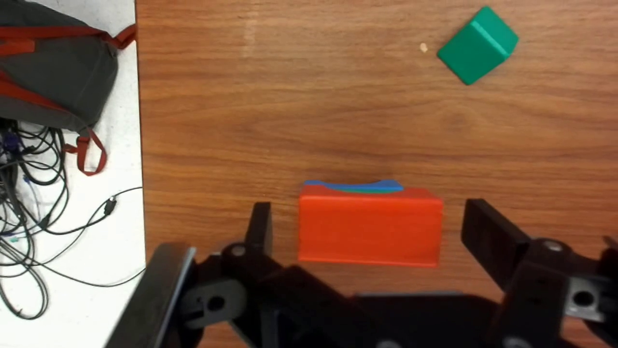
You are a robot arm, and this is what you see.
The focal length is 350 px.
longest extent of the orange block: 7 cm
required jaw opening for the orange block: 3 cm
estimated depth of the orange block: 17 cm
